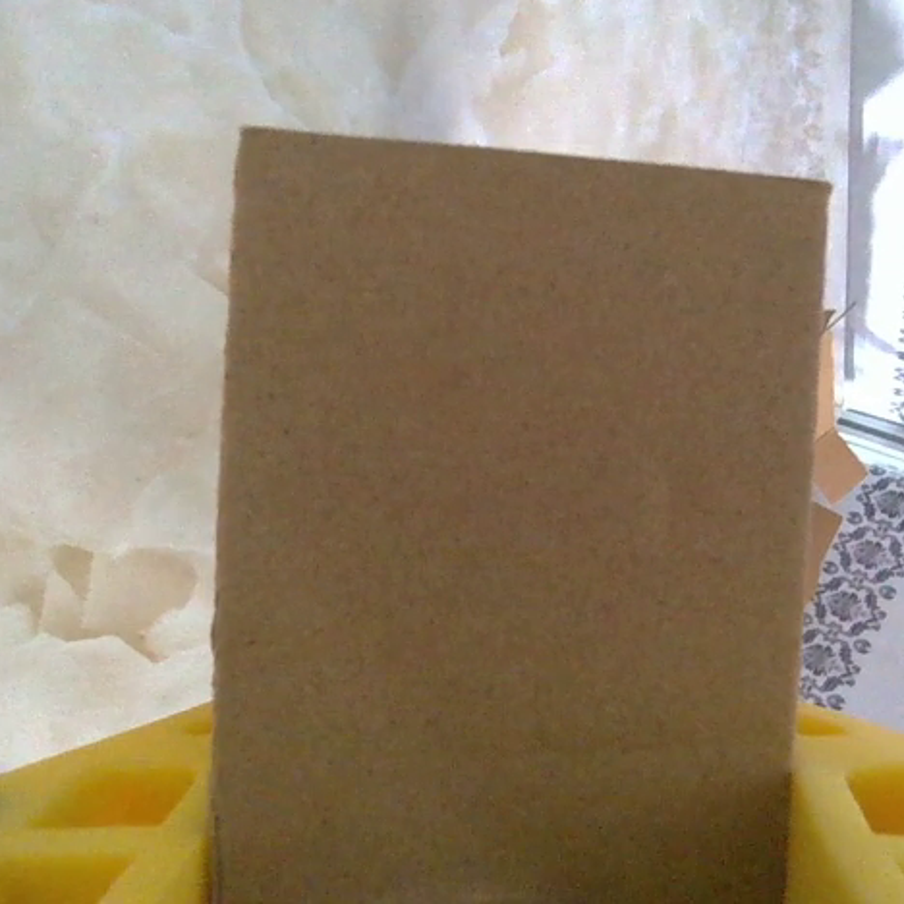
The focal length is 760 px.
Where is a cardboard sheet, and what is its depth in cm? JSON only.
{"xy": [520, 416], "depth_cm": 6.0}
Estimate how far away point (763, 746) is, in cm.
6.3
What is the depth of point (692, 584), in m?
0.062
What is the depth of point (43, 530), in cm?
15.6
